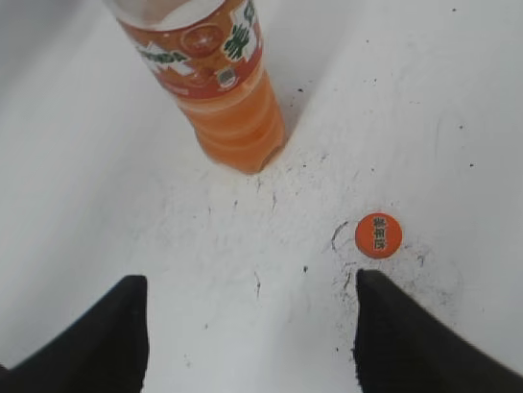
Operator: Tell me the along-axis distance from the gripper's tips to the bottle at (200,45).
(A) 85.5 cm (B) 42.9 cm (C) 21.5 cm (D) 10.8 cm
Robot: D
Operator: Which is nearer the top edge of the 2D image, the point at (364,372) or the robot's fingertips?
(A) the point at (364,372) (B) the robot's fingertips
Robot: B
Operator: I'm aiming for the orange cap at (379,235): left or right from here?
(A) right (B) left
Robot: A
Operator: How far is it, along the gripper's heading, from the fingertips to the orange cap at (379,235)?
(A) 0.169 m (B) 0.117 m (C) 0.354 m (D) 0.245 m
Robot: A
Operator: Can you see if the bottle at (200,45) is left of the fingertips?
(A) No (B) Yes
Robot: B
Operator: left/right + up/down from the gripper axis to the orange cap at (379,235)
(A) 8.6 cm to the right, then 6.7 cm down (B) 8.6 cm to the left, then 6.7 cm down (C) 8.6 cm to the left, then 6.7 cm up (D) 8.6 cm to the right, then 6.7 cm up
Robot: A
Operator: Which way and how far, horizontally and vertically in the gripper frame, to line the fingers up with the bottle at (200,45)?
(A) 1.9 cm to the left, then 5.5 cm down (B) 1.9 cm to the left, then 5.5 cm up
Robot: B
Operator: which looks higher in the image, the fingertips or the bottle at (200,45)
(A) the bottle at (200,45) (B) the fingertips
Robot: A
